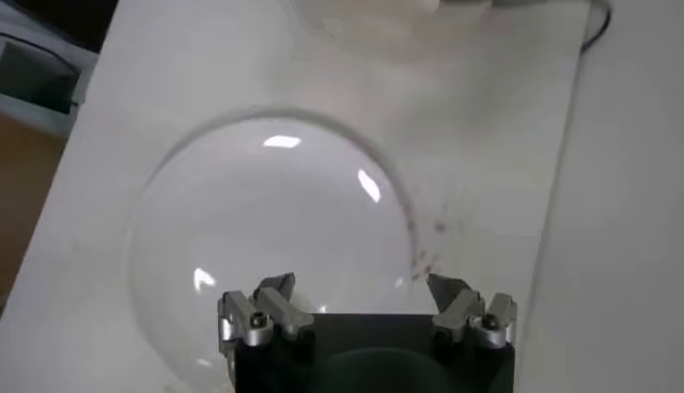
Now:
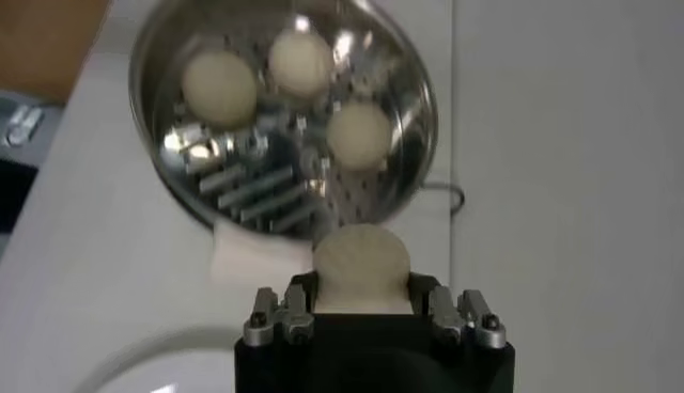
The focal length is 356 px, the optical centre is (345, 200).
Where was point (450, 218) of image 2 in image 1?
[580, 55]
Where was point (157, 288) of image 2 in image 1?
[260, 62]
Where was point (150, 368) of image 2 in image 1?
[251, 129]
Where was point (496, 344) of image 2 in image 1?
on the gripper
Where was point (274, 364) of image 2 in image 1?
on the gripper
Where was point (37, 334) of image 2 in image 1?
[152, 81]
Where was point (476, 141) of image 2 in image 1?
out of view
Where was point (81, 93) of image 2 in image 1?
out of view
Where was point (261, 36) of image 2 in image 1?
out of view
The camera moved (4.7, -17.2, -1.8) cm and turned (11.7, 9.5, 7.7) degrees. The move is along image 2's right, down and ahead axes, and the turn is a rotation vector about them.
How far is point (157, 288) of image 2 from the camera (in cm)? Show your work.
Match in image 1: (260, 62)
Lens distortion: small
Corrected for the turn = (260, 62) rotated by (-11.7, -9.5, -7.7) degrees = (188, 151)
Parallax in y = 151 − 288 = -137 px
Pixels from centre = 151 − 200 = -49 px
Depth = (focal length × move down − pixels from centre × move ahead) ÷ parallax = (356 × (-17.2) − (-49) × (-1.8)) ÷ (-137) = (-6123.2 − 88.2) ÷ (-137) = -6211.4 ÷ (-137) = 45.3 cm
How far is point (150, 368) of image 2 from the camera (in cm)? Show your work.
Match in image 1: (251, 129)
Lens distortion: small
Corrected for the turn = (251, 129) rotated by (-11.7, -9.5, -7.7) degrees = (182, 218)
Parallax in y = 218 − 368 = -150 px
Pixels from centre = 218 − 200 = 18 px
Depth = (focal length × move down − pixels from centre × move ahead) ÷ parallax = (356 × (-17.2) − 18 × (-1.8)) ÷ (-150) = (-6123.2 − (-32.4)) ÷ (-150) = -6090.8 ÷ (-150) = 40.6 cm
